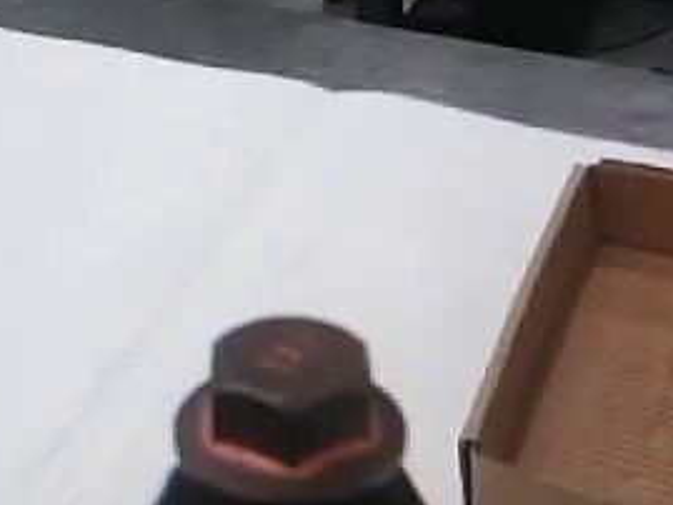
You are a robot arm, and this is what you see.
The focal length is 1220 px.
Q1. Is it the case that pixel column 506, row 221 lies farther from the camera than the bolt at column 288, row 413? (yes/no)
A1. Yes.

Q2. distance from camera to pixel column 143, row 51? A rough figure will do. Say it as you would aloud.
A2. Six hundred sixty-three millimetres.

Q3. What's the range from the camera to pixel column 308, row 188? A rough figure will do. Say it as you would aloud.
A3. Five hundred sixty-nine millimetres.

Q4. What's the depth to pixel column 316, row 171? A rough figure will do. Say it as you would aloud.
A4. Five hundred seventy-seven millimetres.

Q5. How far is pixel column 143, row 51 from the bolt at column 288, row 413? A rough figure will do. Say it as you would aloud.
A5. Five hundred eighty-three millimetres.

